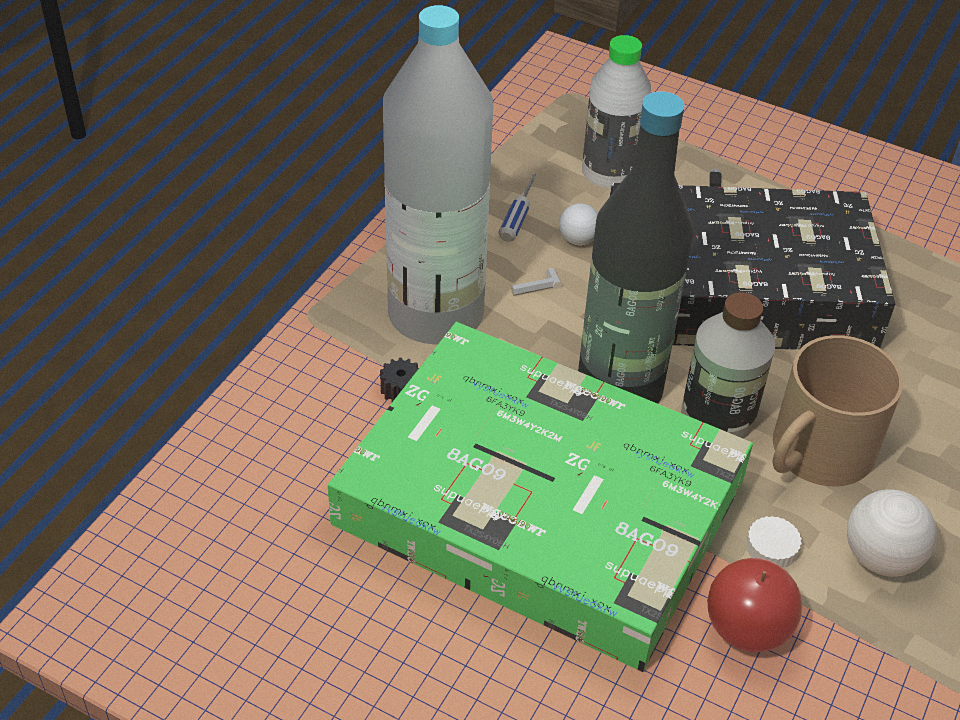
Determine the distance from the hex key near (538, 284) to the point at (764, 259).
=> Approx. 0.206 m
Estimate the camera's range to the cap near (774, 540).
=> Approx. 1.092 m
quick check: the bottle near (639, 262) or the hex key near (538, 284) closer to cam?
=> The bottle
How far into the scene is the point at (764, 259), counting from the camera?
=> Approx. 1.241 m
